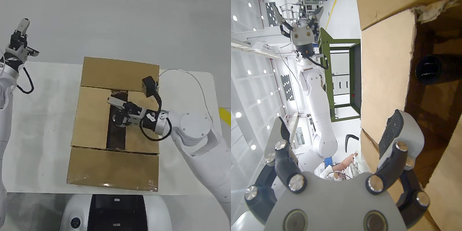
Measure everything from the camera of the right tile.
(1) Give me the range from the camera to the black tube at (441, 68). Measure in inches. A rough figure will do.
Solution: 6
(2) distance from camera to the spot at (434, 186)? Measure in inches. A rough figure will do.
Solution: 5
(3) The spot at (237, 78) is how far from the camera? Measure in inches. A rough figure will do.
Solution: 146
